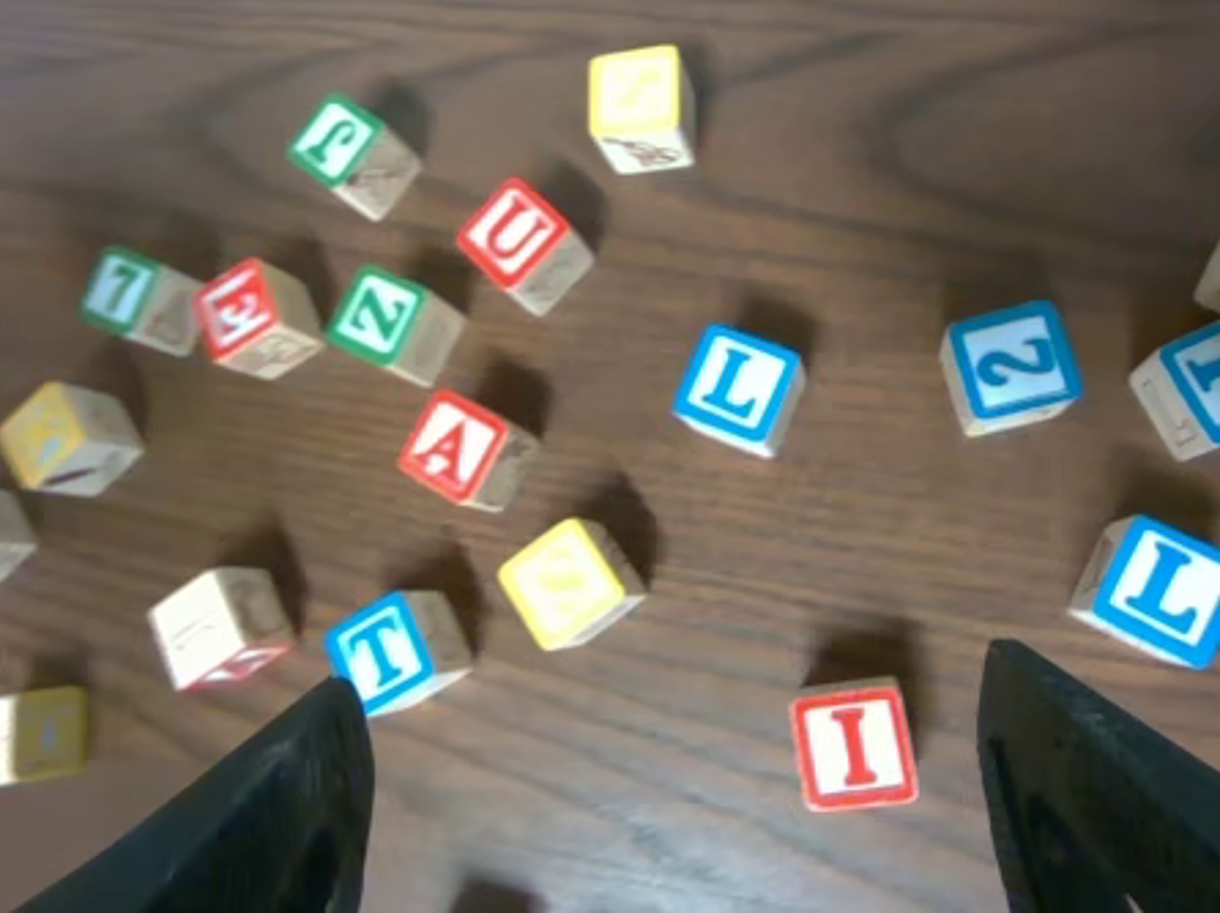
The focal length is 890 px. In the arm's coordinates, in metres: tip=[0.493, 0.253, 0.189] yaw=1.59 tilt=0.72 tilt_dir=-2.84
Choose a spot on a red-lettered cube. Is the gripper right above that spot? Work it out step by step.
Red-lettered cube: at (849, 717)
Spot straight below the gripper: (798, 686)
Gap right in the image ≈ 0.016 m
Gap up in the image ≈ -0.007 m
Image right, in the arm's axes = (cos(yaw), sin(yaw)) = (cos(1.59), sin(1.59)) = (-0.019, 1.000)
Image up, in the arm's axes = (-sin(yaw), cos(yaw)) = (-1.000, -0.019)
Move = gap right * image right + gap up * image up = 0.016 * (-0.019, 1.000) + (-0.007) * (-1.000, -0.019) = (0.007, 0.016) m
Target = tip + move = (0.493, 0.253) + (0.007, 0.016) = (0.500, 0.269) m
Length of the move = sqrt(0.007^2 + 0.016^2) = 0.017 m
Lined up (within 0.02 m)? 0.017 < 0.02, so yes
